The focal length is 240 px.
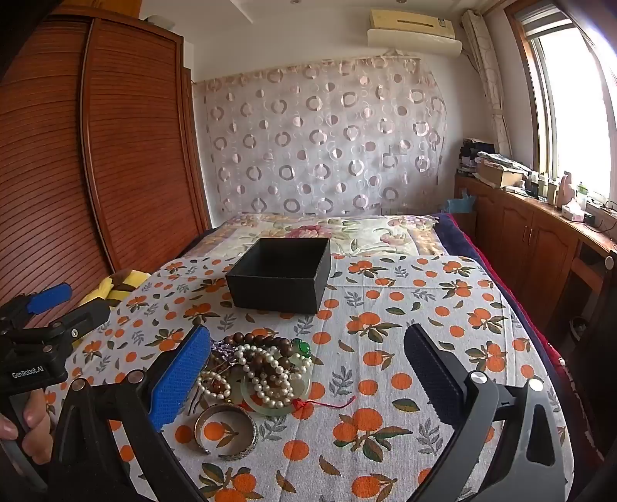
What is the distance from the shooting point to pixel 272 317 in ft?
1.019

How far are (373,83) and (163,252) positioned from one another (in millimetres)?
2055

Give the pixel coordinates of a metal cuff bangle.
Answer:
[226,432]

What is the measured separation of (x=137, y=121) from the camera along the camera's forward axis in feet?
2.505

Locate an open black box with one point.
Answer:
(279, 276)

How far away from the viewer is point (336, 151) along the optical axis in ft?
6.363

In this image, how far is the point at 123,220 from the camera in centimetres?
78.4

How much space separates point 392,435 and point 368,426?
24 millimetres

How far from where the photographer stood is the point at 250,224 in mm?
1438

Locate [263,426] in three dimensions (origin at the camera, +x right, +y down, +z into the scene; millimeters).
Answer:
(-39, 149, 173)

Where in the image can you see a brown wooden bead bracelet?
(251, 341)

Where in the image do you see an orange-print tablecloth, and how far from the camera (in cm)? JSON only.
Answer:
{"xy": [385, 309], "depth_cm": 30.1}

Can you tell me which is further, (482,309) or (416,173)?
(416,173)

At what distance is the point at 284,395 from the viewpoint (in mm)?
198

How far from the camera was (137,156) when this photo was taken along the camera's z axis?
2.685 feet

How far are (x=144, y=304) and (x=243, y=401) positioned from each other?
293mm

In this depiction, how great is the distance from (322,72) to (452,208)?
1.590 metres

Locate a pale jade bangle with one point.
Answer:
(264, 408)

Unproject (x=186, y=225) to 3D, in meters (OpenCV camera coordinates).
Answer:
(-0.707, -0.206, 1.256)

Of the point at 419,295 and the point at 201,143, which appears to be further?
the point at 201,143

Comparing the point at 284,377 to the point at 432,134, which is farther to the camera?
the point at 432,134

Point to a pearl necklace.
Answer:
[269, 382]

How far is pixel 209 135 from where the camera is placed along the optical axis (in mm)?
1984
